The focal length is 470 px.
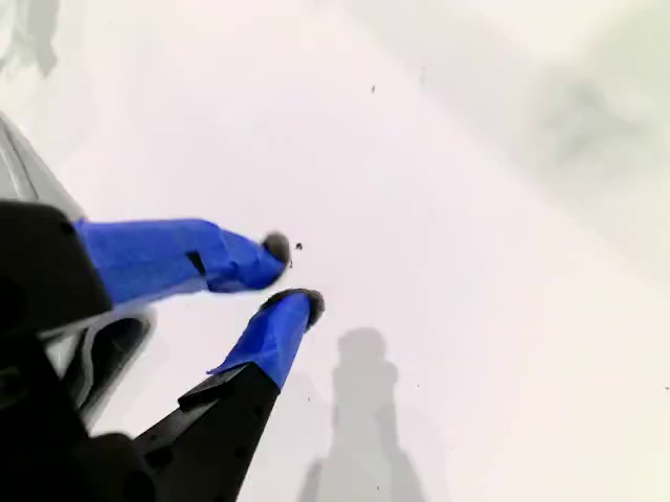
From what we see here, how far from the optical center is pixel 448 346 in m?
0.167

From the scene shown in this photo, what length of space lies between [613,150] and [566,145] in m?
0.015

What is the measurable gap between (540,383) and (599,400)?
1.7 centimetres

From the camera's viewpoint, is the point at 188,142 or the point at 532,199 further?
the point at 188,142

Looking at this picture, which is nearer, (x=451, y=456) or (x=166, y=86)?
(x=451, y=456)

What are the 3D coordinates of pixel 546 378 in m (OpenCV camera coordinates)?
(0.067, 0.041, 0.152)

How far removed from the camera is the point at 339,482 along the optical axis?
16.9 centimetres

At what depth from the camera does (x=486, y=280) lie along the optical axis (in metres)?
0.169

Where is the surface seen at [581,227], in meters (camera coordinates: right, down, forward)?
(0.082, -0.008, 0.161)

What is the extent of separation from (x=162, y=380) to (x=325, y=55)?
0.169 meters

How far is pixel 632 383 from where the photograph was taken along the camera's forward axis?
0.470 feet

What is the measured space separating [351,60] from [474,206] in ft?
0.311

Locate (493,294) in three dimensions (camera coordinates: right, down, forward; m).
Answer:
(0.054, 0.015, 0.166)

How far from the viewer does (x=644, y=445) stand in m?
0.138

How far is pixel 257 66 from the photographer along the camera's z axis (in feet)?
0.810

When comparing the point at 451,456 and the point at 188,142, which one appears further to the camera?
the point at 188,142

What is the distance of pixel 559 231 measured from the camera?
0.163 meters

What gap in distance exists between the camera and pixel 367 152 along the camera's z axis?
205 mm

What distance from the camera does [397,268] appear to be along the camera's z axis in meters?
0.184

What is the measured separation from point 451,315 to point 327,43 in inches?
5.67

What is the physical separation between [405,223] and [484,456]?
87 mm
